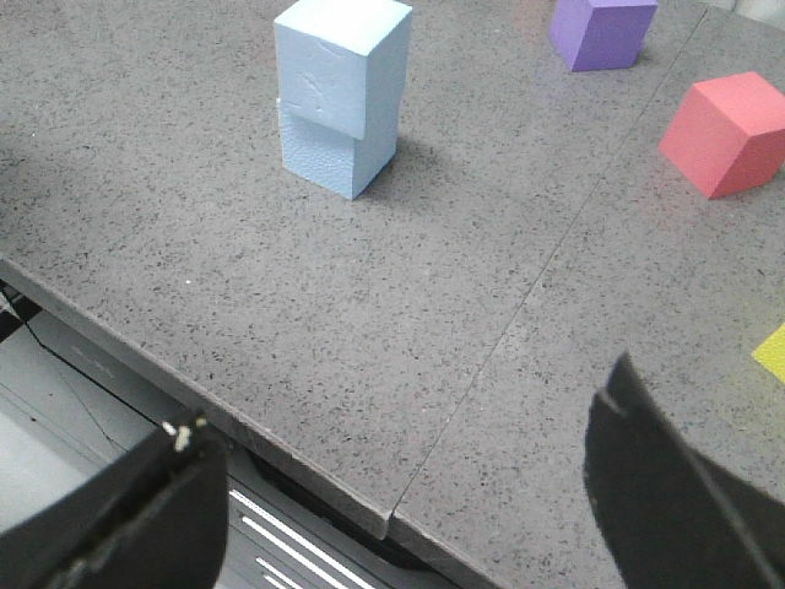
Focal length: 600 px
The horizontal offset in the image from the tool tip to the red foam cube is 23 cm right.
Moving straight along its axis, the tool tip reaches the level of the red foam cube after 34 cm.
